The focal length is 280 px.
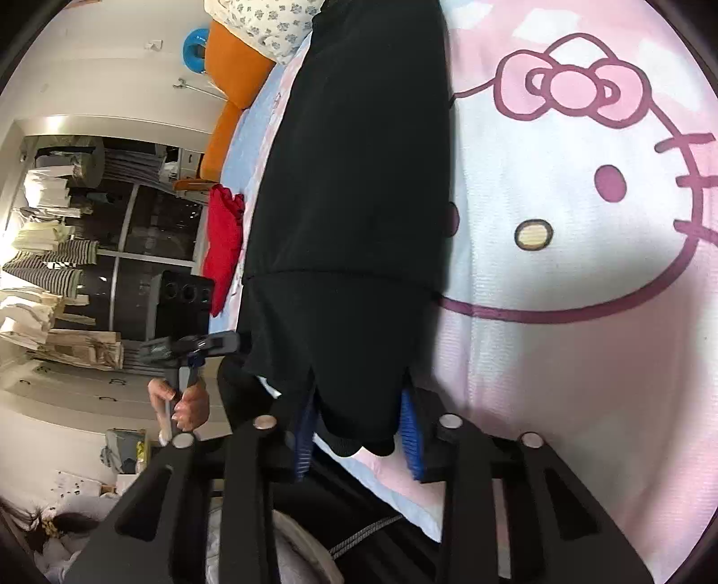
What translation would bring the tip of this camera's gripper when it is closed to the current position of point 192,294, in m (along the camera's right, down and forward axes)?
(-0.197, -0.042, 0.151)

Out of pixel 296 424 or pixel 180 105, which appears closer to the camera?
pixel 296 424

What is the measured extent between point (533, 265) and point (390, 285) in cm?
5.5

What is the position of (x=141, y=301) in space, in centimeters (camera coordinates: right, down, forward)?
(-217.4, 2.3, 210.0)

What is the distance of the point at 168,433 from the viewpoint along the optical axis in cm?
22.3

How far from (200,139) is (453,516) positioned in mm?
1845

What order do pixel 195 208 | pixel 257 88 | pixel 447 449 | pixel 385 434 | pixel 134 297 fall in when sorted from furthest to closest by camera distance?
pixel 195 208 → pixel 134 297 → pixel 257 88 → pixel 385 434 → pixel 447 449

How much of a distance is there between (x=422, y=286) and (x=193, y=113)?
70.09 inches

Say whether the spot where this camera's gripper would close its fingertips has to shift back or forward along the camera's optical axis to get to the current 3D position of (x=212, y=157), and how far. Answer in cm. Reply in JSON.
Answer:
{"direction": "forward", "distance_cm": 89.4}

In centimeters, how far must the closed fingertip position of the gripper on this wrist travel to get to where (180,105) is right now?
183.0

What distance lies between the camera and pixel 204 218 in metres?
2.51

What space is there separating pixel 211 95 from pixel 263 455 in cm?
190.4

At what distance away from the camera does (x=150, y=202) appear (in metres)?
2.12

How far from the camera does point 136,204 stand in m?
2.01

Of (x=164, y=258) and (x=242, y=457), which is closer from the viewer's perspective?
(x=242, y=457)

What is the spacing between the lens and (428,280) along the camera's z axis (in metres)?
0.10

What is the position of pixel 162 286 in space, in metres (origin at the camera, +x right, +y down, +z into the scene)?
(-0.214, -0.014, 0.243)

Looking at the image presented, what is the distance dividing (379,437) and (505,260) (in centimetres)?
8.4

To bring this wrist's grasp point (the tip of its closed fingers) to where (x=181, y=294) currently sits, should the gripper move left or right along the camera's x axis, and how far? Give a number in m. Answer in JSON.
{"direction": "left", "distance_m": 0.205}

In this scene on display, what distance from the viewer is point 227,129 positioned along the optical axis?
3.400 feet

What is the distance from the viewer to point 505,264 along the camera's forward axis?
79mm

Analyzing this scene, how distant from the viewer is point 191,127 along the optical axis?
112.4 cm

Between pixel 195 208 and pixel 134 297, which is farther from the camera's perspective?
pixel 195 208

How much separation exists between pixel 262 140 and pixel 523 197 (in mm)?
675

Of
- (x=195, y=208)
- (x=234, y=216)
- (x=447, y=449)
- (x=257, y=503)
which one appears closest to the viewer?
(x=257, y=503)

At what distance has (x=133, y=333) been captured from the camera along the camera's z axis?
6.661ft

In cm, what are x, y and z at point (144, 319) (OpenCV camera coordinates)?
(-214.1, 20.3, 211.9)
